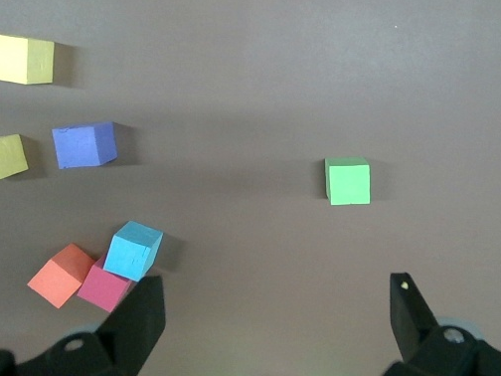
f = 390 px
Operator: How far is the green cube from the end of the gripper fingers?
Robot: 16.0 in.
